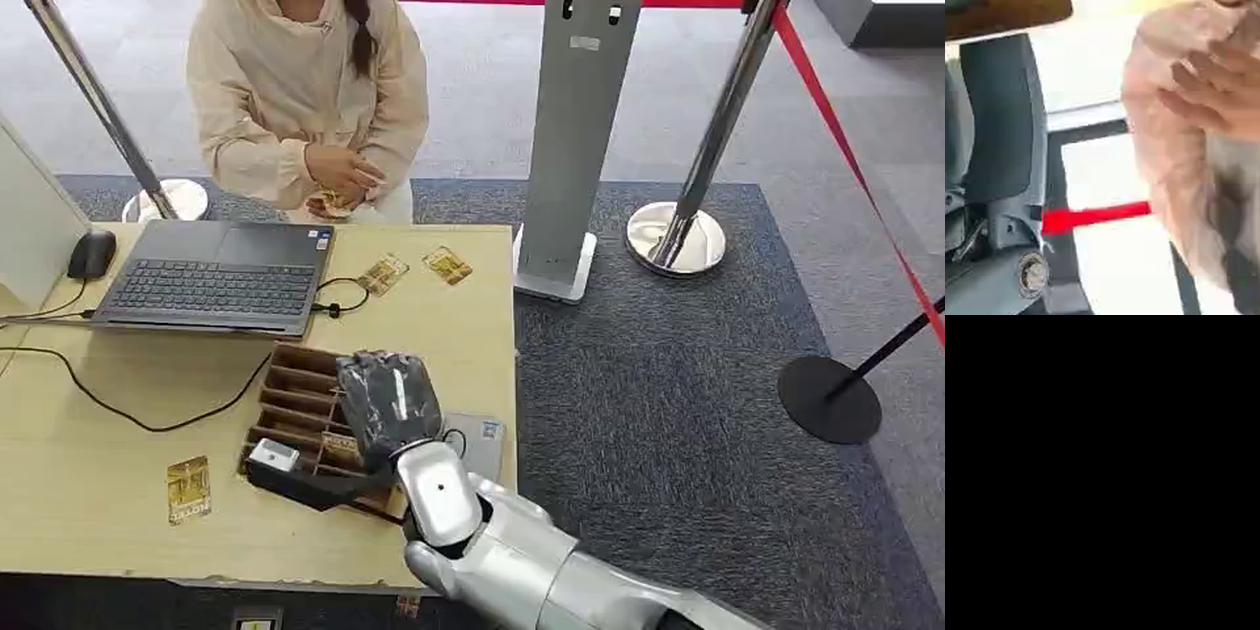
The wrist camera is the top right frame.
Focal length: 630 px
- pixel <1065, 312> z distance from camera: 104.1 centimetres
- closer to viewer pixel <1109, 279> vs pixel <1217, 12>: Pixel <1217, 12>
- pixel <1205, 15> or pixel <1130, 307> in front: Pixel <1205, 15>
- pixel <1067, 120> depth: 346.7 centimetres
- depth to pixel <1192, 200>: 95.1 centimetres
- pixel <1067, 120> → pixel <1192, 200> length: 255.2 centimetres
